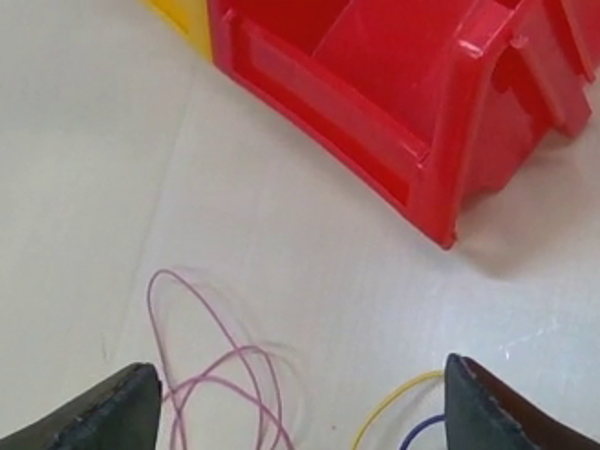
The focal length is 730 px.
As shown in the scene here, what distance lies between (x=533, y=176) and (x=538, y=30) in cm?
6.8

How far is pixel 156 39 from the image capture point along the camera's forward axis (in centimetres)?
35.4

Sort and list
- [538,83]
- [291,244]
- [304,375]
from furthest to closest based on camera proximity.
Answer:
[291,244]
[304,375]
[538,83]

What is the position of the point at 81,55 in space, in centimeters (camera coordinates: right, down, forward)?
(-11.2, -8.6, 38.2)

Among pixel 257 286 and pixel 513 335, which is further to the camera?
pixel 257 286

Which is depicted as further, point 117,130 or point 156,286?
point 117,130

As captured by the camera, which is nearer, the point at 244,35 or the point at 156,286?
the point at 244,35

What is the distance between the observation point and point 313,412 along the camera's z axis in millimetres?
251

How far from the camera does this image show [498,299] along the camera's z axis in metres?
0.229

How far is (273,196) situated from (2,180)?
17.5 centimetres

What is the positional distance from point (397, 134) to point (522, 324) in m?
0.071

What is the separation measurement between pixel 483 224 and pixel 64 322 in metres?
0.197

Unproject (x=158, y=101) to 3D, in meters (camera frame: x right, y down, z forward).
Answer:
(-0.065, -0.056, 0.341)

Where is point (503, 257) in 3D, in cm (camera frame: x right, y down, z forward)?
(6.6, 1.0, 23.2)

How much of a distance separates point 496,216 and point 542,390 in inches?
2.31

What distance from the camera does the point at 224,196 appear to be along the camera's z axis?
0.993ft

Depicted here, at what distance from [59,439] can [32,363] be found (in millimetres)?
254

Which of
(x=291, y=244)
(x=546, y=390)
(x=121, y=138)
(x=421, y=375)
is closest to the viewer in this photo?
(x=546, y=390)

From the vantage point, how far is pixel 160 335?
299 mm

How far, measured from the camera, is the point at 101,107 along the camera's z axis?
361 mm

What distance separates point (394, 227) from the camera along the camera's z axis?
257 mm

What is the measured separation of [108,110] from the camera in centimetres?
35.8

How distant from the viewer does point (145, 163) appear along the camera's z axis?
33.3 centimetres
